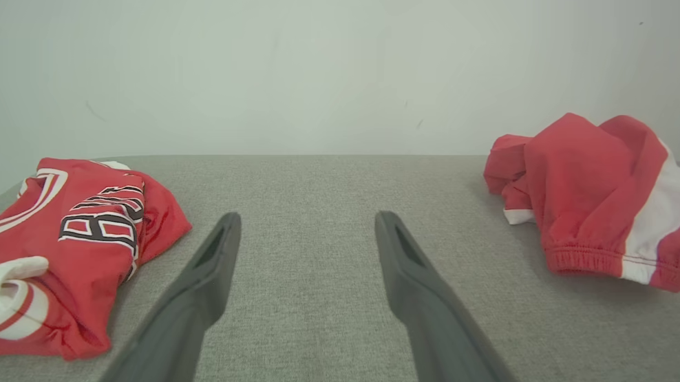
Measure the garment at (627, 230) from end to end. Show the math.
Actual span ≈ 14.8 cm
Edges: (542, 131), (679, 290)
Span in the image = √((679 − 542)² + (290 − 131)²) = 210 px
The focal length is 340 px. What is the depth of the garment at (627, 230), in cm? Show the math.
Distance from the camera = focal length × actual span / span in the image = 340 × 14.8 / 210 = 24.0 cm
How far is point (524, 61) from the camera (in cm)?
59.9
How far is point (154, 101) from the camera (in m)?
0.59
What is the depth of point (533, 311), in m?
0.23
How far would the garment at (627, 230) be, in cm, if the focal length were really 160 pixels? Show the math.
Distance from the camera = focal length × actual span / span in the image = 160 × 14.8 / 210 = 11.3 cm
